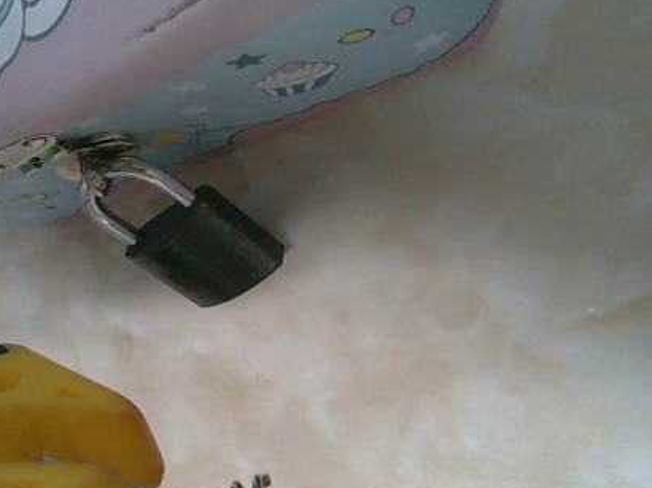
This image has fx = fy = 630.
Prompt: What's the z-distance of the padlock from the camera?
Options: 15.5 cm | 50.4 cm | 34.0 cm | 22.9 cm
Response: 15.5 cm

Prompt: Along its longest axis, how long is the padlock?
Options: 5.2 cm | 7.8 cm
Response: 5.2 cm

